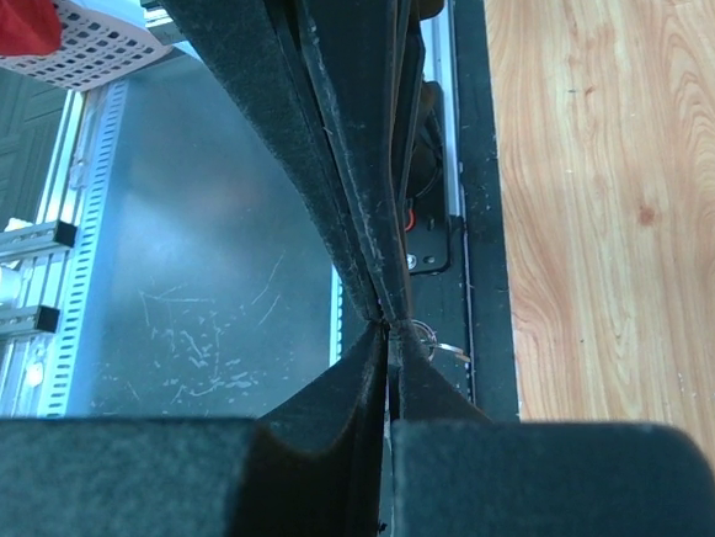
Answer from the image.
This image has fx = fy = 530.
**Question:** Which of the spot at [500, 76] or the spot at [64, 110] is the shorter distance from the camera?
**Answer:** the spot at [500, 76]

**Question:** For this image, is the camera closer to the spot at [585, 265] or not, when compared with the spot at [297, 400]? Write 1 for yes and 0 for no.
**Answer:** 0

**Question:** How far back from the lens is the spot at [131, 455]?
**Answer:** 3.5 centimeters

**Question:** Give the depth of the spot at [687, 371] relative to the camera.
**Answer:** 35.6 centimeters

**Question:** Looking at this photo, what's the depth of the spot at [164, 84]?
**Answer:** 72.9 centimeters

